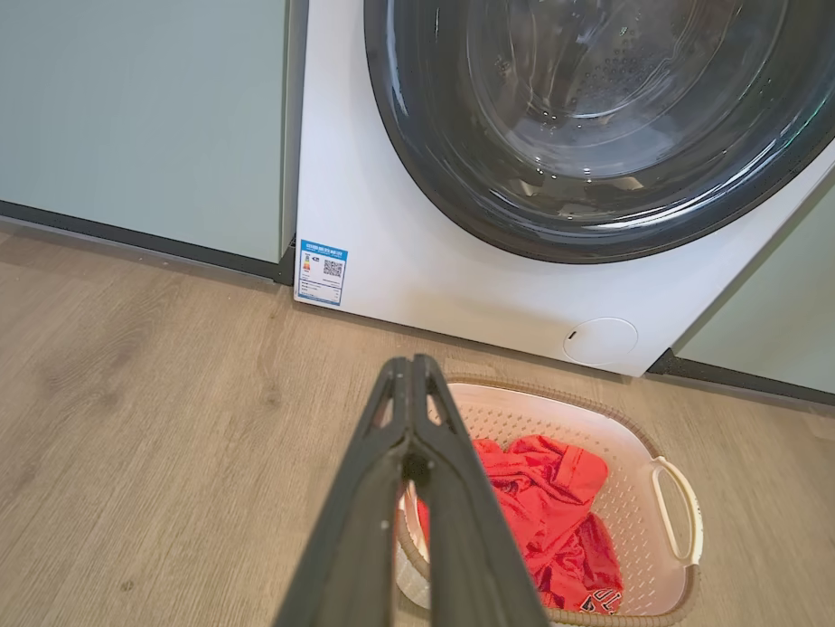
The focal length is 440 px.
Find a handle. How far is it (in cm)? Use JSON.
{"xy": [663, 464], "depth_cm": 47.9}
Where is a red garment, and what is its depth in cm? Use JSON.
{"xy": [547, 476], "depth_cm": 53.0}
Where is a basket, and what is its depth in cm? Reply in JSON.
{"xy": [511, 410], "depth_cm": 54.0}
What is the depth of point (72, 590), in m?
0.405
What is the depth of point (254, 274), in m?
0.768
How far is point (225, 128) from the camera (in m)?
0.529
